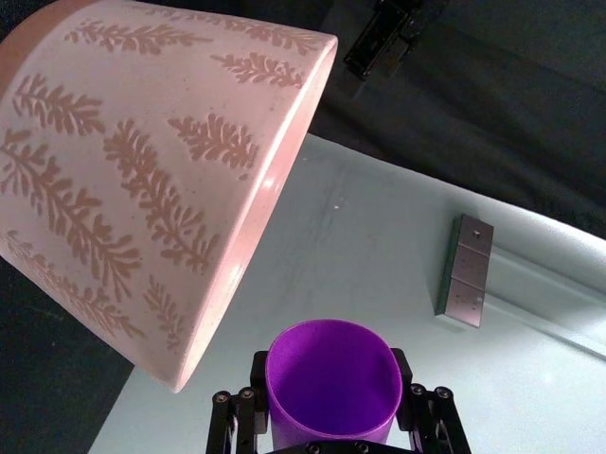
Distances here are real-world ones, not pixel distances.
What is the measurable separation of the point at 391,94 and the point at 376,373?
783mm

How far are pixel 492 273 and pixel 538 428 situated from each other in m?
0.335

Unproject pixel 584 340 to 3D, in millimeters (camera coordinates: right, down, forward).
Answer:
(673, 268, 880)

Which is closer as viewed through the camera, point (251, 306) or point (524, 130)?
point (251, 306)

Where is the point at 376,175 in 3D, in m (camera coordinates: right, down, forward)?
(0.183, -0.129, 0.922)

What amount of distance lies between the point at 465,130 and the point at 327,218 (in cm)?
37.1

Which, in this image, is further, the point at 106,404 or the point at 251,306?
the point at 251,306

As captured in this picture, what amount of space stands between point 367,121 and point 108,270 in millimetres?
821

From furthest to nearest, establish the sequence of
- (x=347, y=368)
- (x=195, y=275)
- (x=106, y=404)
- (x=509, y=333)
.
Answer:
(x=509, y=333) → (x=106, y=404) → (x=347, y=368) → (x=195, y=275)

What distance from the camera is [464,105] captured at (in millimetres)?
800

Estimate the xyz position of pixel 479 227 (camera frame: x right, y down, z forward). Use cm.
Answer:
(42.6, 0.0, 89.3)

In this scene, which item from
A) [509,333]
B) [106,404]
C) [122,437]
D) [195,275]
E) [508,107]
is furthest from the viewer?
[509,333]

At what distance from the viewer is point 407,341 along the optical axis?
0.785 meters

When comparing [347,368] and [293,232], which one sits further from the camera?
[293,232]

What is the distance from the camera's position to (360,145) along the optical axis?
2.744 feet

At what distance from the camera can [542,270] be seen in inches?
36.32

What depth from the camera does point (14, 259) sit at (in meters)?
0.106

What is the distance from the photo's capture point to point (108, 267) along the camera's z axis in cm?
8.7

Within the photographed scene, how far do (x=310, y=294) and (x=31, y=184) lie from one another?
706 millimetres

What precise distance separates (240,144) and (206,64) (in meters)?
0.024

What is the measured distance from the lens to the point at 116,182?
0.273ft

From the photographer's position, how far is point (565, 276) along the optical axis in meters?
0.933

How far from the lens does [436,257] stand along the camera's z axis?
0.875 meters
